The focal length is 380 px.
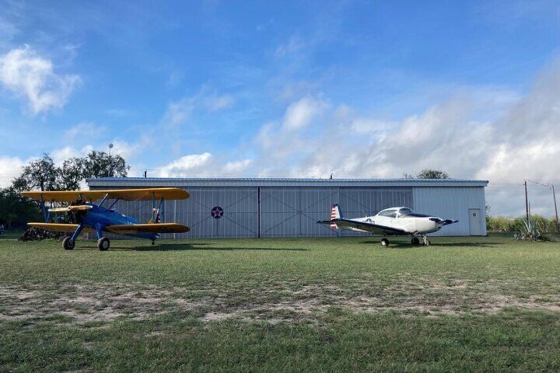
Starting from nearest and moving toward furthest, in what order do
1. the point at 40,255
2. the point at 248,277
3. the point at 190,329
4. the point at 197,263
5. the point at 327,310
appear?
the point at 190,329 → the point at 327,310 → the point at 248,277 → the point at 197,263 → the point at 40,255

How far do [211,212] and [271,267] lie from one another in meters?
18.7

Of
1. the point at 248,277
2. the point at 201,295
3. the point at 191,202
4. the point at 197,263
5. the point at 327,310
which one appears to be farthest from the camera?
the point at 191,202

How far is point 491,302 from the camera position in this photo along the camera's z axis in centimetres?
566

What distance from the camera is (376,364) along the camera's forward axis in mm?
3211

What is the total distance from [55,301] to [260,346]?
374 centimetres

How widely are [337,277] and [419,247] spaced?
37.0 ft

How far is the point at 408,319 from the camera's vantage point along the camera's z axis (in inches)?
184

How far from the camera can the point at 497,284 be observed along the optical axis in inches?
284

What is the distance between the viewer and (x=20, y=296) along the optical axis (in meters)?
5.99

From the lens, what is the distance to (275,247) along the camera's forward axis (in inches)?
706

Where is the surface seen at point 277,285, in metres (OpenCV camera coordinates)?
(-0.06, 1.85, 7.11)

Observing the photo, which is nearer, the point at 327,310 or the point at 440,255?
the point at 327,310

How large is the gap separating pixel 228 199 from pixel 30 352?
81.8 ft

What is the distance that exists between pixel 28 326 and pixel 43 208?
16.1m

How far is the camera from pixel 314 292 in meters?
6.48

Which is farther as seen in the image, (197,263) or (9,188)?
(9,188)

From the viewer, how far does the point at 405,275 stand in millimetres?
8406

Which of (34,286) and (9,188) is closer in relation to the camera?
(34,286)

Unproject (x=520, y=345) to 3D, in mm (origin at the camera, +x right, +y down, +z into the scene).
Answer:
(2321, 1539, 3684)

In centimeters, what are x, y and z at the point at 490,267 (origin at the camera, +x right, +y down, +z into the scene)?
(544, 210, 983)

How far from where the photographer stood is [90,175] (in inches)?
2421

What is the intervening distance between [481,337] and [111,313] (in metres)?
4.36
